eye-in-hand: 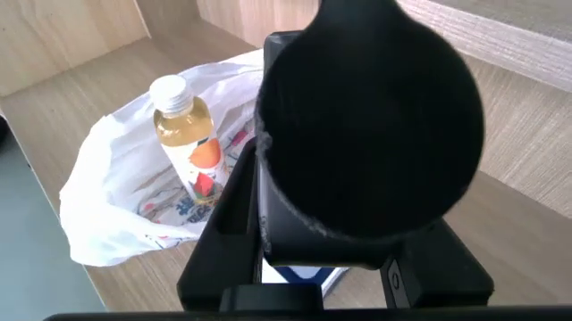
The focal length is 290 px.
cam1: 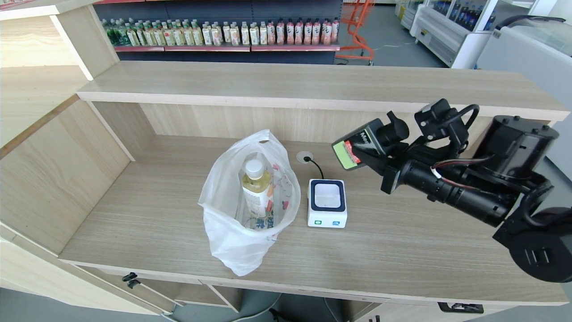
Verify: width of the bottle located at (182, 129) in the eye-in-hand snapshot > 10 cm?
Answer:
No.
